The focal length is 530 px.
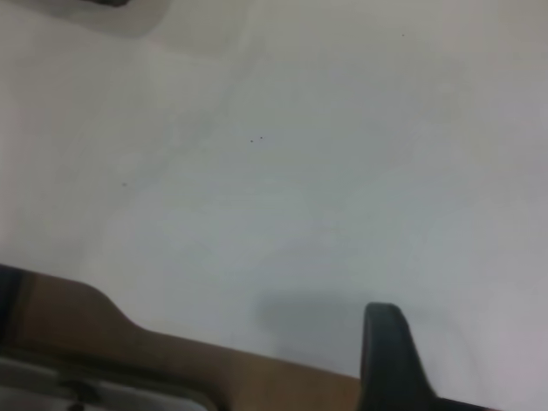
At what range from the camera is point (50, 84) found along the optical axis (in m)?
0.45

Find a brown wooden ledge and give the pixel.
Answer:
(171,362)

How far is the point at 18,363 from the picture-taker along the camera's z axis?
1.08 metres

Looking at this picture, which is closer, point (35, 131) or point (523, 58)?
point (35, 131)

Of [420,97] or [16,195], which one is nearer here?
[16,195]

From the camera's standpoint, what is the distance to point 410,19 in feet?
1.58

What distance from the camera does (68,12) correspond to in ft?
1.50

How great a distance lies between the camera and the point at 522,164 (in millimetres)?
469

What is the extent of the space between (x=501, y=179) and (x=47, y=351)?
1056mm

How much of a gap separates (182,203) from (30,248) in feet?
0.41

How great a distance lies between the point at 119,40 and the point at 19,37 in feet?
0.27

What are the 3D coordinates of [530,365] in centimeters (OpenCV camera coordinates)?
(21.1, 13.2, 44.1)

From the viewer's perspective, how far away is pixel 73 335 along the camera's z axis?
1185 mm

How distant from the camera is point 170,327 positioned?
42.5 cm

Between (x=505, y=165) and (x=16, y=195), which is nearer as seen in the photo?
(x=16, y=195)

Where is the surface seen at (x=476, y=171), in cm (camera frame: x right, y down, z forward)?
(17.6, -2.9, 46.5)

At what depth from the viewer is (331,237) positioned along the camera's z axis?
44.6 centimetres

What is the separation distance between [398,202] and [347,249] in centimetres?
6.0
